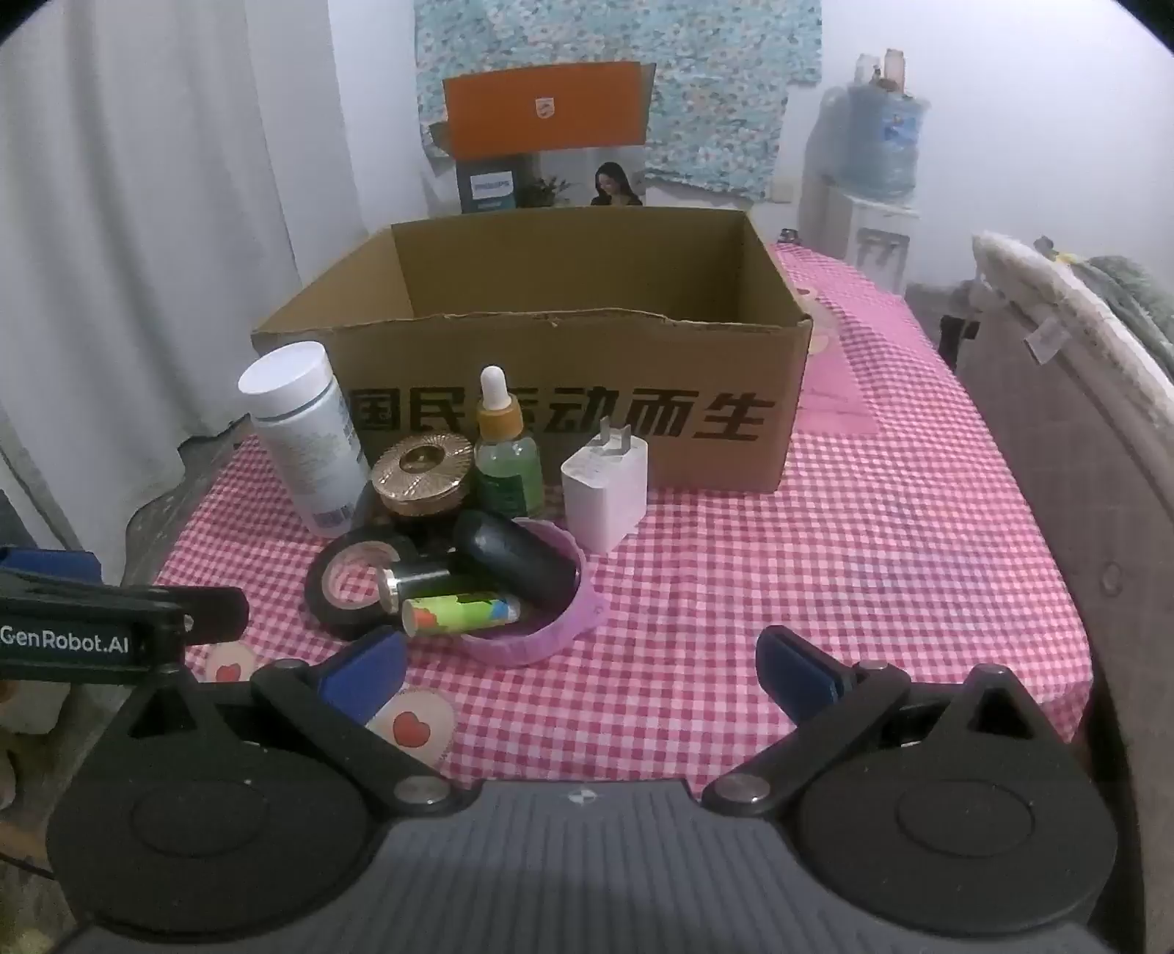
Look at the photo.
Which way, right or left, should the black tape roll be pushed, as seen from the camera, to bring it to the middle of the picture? Right
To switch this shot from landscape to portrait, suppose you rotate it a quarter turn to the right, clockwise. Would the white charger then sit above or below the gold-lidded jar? Below
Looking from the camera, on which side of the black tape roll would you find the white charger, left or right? Right
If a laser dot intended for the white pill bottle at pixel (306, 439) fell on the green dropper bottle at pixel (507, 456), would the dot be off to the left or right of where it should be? Right
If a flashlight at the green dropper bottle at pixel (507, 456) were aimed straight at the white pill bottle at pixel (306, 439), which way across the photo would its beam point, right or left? Left
